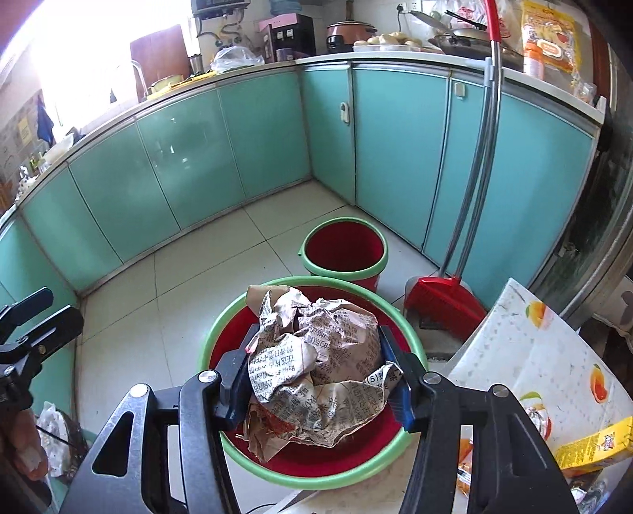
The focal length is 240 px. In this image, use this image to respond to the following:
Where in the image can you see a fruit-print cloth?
(534, 356)

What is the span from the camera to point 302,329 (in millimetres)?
94

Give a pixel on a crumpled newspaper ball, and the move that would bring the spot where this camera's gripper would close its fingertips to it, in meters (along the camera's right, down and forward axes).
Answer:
(317, 364), offset (-0.001, -0.001, -0.045)

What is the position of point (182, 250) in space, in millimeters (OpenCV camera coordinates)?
(-697, -87, 1130)

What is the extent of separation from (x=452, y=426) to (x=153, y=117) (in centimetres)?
123.3

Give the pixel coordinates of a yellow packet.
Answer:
(594, 447)

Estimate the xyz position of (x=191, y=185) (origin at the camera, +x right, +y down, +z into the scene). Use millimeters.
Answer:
(-626, -409, 1059)

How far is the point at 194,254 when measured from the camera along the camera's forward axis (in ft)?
3.599

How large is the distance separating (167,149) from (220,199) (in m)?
0.415

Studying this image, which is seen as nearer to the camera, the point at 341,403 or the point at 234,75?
the point at 341,403

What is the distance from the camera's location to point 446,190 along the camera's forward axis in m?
0.665

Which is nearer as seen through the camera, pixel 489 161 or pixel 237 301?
pixel 237 301

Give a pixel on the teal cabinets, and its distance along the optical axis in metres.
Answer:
(190,158), 0.968 metres

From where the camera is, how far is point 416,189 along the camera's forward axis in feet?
2.547

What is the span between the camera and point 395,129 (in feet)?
2.319

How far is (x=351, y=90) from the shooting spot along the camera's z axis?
0.758m

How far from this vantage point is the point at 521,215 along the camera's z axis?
45.9 cm

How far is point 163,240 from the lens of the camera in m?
1.144

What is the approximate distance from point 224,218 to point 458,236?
1150mm

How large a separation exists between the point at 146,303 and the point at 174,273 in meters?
0.202

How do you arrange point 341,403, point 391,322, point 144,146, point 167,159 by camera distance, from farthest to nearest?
1. point 167,159
2. point 144,146
3. point 391,322
4. point 341,403
